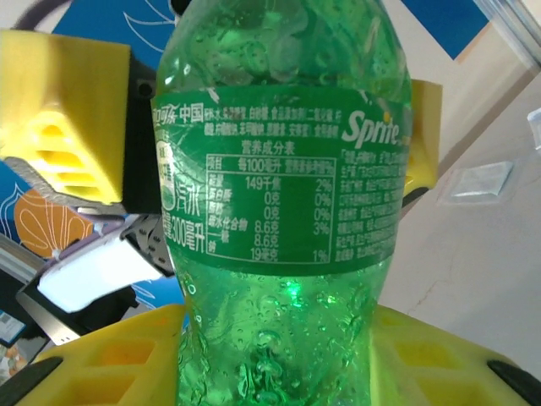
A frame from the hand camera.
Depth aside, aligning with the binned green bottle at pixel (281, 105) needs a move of 0 cm to the right and 6 cm up.
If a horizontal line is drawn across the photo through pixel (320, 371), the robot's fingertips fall above it.
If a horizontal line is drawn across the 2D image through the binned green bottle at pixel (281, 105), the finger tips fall below it.
